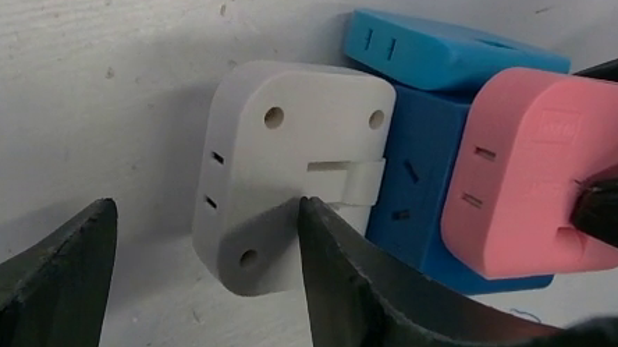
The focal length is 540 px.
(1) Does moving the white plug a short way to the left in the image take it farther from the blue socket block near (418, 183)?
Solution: Yes
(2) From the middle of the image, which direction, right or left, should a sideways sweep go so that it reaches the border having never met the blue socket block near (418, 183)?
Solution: Left
